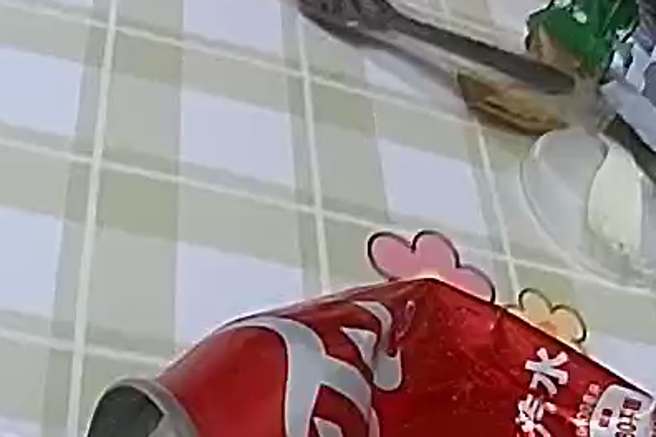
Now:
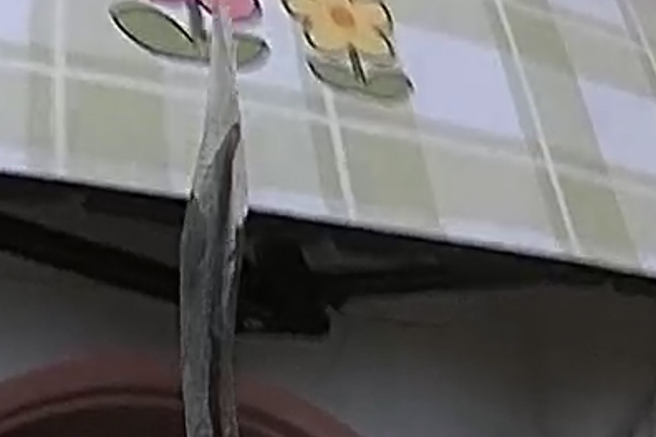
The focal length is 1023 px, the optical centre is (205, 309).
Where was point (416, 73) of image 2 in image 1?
hidden
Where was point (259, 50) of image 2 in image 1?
hidden
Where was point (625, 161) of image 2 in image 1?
out of view
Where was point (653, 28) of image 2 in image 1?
out of view
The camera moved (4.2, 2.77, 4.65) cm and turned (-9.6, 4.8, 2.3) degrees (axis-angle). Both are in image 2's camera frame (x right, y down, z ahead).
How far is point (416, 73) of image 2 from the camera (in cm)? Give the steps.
Match in image 1: hidden, so can't triangulate
Depth by eye ≈ 25.7 cm
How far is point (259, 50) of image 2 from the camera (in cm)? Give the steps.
Match in image 1: hidden, so can't triangulate
Depth by eye ≈ 23.9 cm
